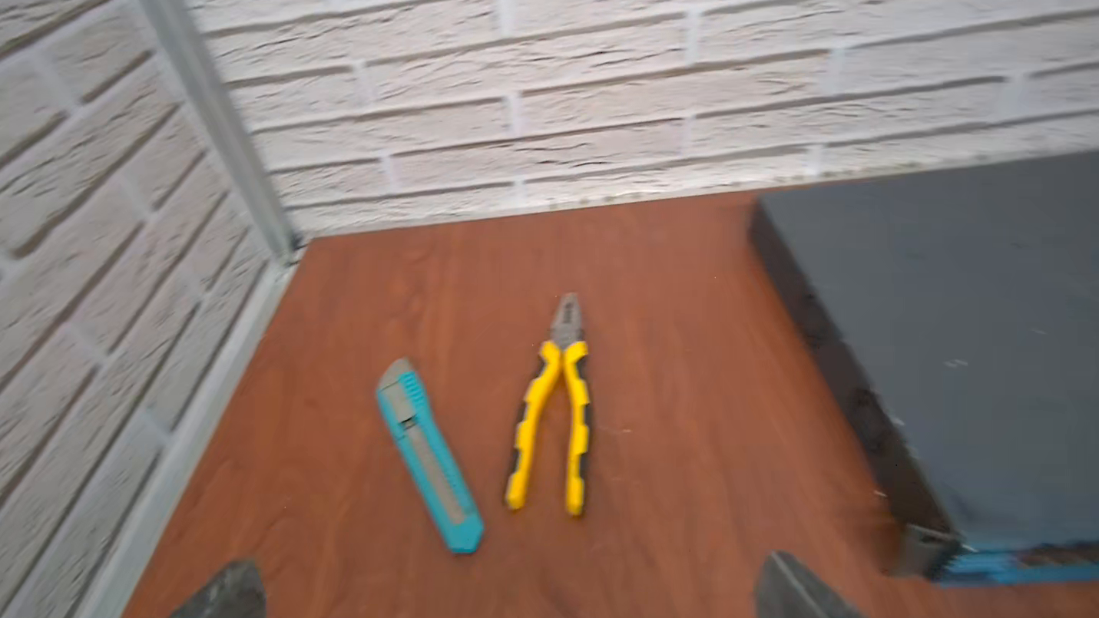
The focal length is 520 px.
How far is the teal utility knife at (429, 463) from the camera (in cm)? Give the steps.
Actual size ≈ 15.0 cm
Edges: (388, 367), (469, 553)
Apparent size = √((469 - 388)² + (553 - 367)²) = 203 px
Depth = focal length × actual size / apparent size = 520 × 15.0 / 203 = 38.4 cm
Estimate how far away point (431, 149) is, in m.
0.578
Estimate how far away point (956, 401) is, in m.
0.288
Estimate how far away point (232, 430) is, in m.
0.416
